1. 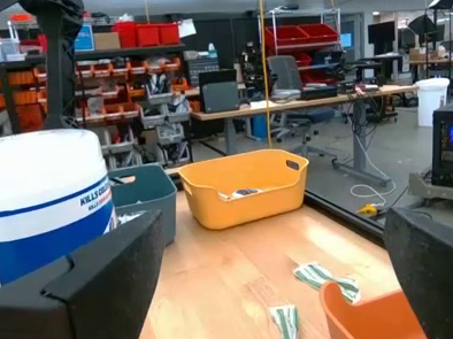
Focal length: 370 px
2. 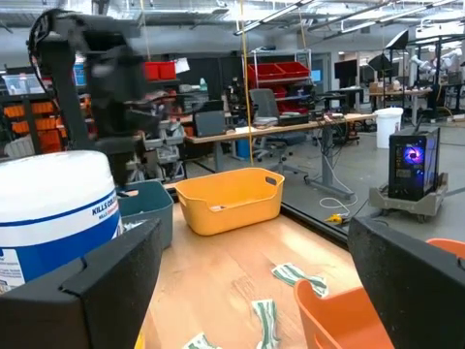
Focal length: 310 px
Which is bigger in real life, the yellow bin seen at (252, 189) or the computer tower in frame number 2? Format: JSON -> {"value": "computer tower"}
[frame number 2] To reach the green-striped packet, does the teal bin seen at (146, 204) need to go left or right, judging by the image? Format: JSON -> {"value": "right"}
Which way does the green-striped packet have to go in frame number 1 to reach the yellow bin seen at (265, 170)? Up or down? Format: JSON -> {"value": "up"}
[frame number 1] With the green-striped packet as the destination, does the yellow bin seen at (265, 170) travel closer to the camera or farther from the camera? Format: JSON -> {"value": "closer"}
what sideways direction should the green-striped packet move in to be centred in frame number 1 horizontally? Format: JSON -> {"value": "left"}
